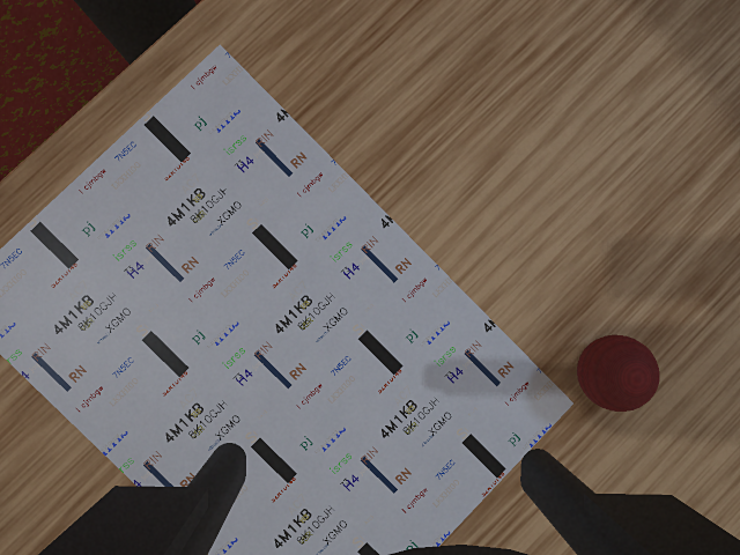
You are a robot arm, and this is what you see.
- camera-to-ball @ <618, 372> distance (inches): 11.8
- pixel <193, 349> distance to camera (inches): 12.7
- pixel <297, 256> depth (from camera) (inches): 12.9
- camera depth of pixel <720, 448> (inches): 13.6
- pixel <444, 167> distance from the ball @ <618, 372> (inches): 5.9
